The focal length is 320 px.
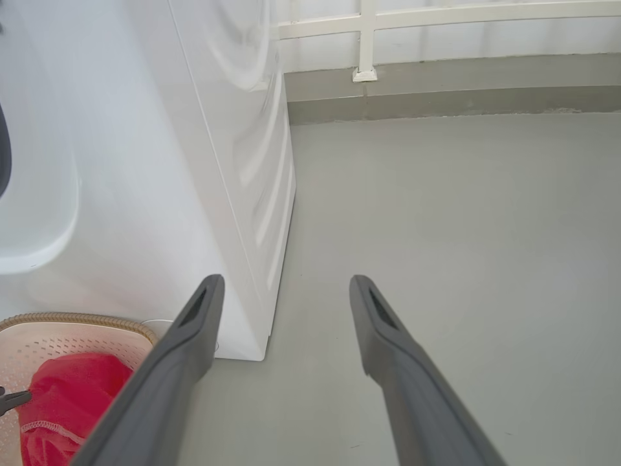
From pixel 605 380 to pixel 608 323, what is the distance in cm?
10.4

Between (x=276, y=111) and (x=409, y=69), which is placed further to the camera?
(x=409, y=69)

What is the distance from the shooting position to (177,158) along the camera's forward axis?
21.9 centimetres

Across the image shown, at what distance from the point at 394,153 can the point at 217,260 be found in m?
0.730

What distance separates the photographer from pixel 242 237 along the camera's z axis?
35.4 cm

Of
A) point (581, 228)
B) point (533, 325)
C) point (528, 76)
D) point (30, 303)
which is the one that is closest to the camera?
point (30, 303)

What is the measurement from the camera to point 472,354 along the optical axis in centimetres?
48.3

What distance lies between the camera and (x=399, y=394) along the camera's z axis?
0.069 m

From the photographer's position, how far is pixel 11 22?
177 millimetres

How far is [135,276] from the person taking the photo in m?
0.319

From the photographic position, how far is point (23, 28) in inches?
7.04

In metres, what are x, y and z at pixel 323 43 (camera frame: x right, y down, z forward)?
(0.041, -0.640, 1.123)

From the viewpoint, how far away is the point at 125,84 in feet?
0.606

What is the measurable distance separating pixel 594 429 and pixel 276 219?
524 mm

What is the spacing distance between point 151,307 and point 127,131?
0.234 metres

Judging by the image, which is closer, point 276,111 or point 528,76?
point 276,111

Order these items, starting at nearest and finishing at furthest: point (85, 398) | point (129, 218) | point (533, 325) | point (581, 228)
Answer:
point (129, 218) → point (85, 398) → point (533, 325) → point (581, 228)

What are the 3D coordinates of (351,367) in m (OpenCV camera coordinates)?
(0.062, 0.204, 0.473)

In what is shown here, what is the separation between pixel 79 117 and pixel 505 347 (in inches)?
23.06

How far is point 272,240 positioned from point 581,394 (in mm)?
483

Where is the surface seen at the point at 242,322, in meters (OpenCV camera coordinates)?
(-0.084, 0.110, 0.375)

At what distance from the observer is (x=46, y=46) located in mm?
170

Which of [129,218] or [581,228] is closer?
[129,218]
